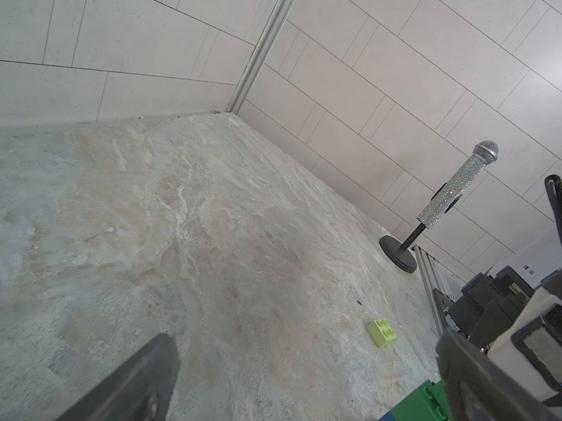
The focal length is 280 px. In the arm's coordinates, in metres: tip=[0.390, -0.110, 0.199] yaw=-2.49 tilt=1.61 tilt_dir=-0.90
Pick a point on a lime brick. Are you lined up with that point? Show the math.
Lime brick: at (382, 332)
Spot straight below the gripper: below the image
Gap right in the image ≈ 0.234 m
Gap up in the image ≈ 0.228 m
Image right, in the arm's axes = (cos(yaw), sin(yaw)) = (cos(-2.49), sin(-2.49)) = (-0.795, -0.606)
Image up, in the arm's axes = (-sin(yaw), cos(yaw)) = (0.606, -0.795)
Move = gap right × image right + gap up × image up = 0.234 × (-0.795, -0.606) + 0.228 × (0.606, -0.795) = (-0.048, -0.323) m
New position = tip + move = (0.390, -0.110) + (-0.048, -0.323) = (0.342, -0.433) m
Length of the move = √((-0.048)² + (-0.323)²) = 0.327 m
Lined up (within 0.02 m)? 0.327 ≥ 0.02, so no
